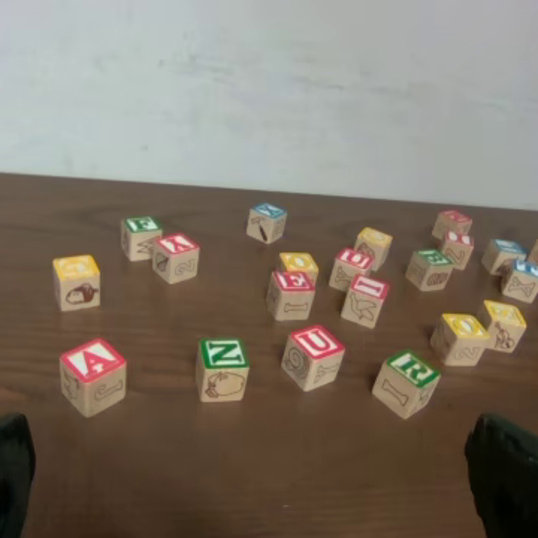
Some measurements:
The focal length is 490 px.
In reality, the block @ column 91, row 365 is 4 cm wide.
To grasp the cube @ column 314, row 350, the gripper must open about 4 cm.
From where the picture was taken, the block @ column 91, row 365 is about 29 cm away.
The cube @ column 314, row 350 and the block @ column 91, row 365 are 15 cm apart.
